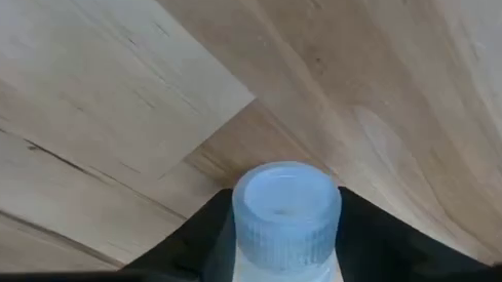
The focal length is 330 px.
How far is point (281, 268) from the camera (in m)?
0.094
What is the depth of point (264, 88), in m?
0.094
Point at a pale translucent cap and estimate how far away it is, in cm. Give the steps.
Location: (286, 196)
Endpoints: (286, 162), (286, 272)
Apparent size = 272 - 162 = 110 px
True size ≈ 3.2 cm
Depth = focal length * true size / apparent size = 330 * 3.2 / 110 = 9.6 cm
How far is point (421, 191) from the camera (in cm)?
12.4
